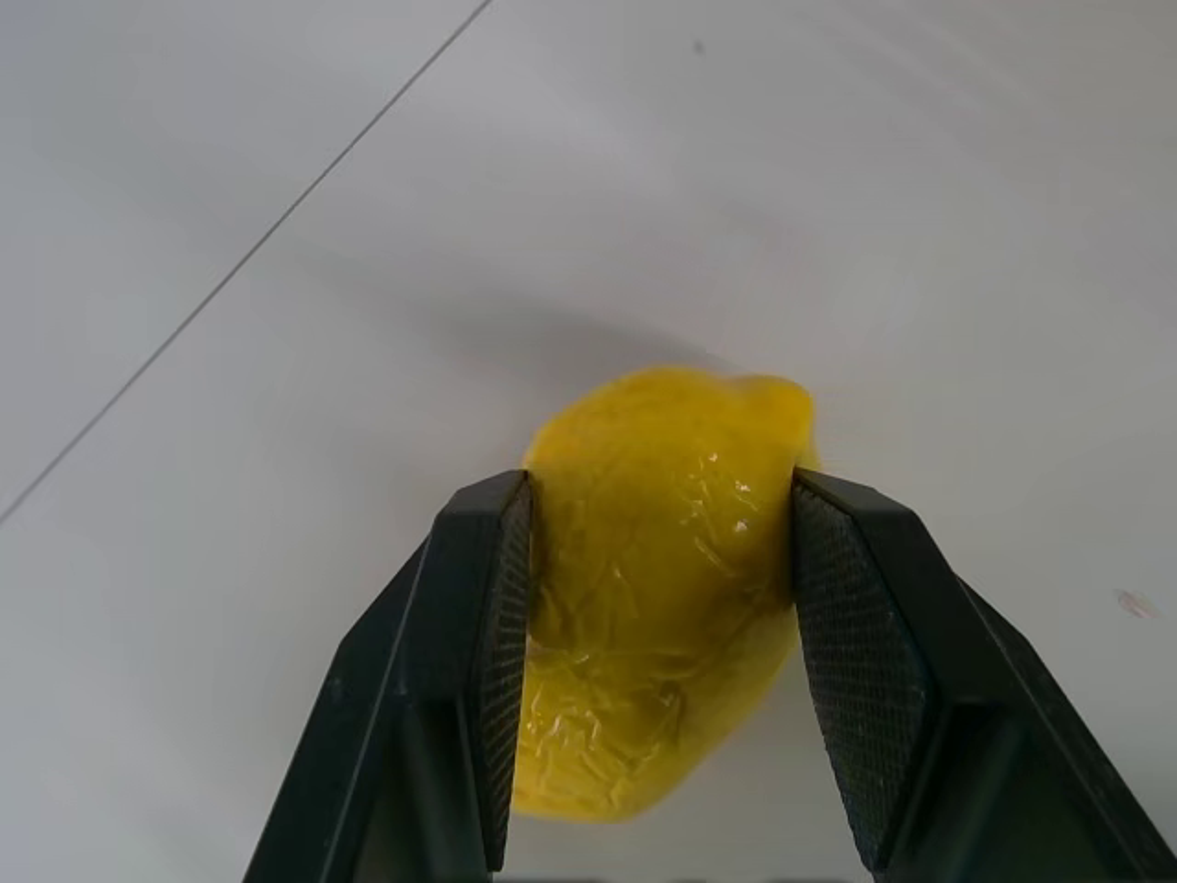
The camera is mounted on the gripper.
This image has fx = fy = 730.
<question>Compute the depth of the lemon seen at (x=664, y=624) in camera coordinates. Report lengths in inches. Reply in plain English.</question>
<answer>The z-distance from the camera to the lemon seen at (x=664, y=624) is 3.4 inches.</answer>
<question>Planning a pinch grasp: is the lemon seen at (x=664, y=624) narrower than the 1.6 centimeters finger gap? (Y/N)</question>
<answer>N</answer>
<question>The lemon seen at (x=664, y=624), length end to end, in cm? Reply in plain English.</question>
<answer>Along its longest axis, the lemon seen at (x=664, y=624) measures 5.7 centimeters.</answer>
